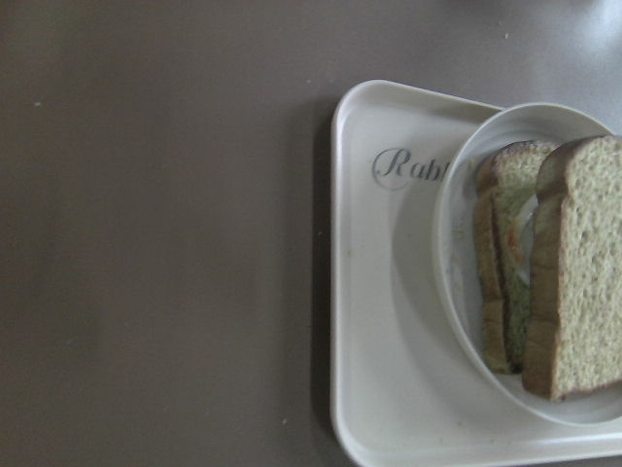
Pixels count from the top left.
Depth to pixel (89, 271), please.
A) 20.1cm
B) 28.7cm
A)
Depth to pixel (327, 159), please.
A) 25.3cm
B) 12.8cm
A)
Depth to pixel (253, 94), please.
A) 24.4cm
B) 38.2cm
A)
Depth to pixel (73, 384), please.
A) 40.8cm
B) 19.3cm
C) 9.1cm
B)
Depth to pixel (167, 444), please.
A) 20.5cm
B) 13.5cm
A)
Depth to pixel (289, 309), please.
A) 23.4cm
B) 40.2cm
A)
